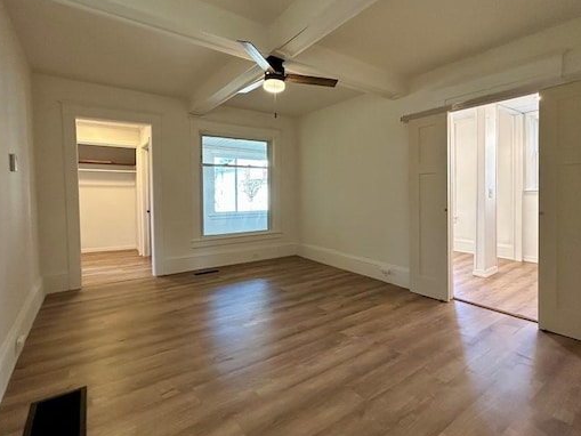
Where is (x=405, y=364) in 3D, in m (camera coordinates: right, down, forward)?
(0.84, 1.06, 2.24)

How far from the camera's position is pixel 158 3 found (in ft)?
6.81

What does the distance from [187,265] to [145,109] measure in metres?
2.45

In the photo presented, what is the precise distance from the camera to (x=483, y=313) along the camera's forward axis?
3.12m

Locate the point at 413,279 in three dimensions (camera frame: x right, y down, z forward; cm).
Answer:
(155, 75, 380)

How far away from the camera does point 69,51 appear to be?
3055 mm

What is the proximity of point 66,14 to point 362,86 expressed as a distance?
2.77 meters

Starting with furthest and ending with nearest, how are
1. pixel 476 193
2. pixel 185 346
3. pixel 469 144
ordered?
pixel 469 144
pixel 476 193
pixel 185 346

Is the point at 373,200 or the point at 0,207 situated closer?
the point at 0,207

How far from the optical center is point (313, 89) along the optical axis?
415cm

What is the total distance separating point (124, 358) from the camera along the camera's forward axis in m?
2.40

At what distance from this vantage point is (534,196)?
505cm

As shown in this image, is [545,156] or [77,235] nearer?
[545,156]

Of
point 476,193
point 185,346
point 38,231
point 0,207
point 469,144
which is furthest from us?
point 469,144

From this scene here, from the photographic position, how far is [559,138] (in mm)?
2495

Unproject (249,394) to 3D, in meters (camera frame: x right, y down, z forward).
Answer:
(-0.25, 1.09, 1.96)

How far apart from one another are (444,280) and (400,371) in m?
1.68

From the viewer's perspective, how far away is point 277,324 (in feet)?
9.65

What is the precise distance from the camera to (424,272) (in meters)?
3.67

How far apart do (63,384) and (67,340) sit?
0.71 m

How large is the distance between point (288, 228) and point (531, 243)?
428cm

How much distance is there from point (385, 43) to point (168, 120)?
130 inches

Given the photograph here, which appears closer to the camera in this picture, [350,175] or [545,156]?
[545,156]
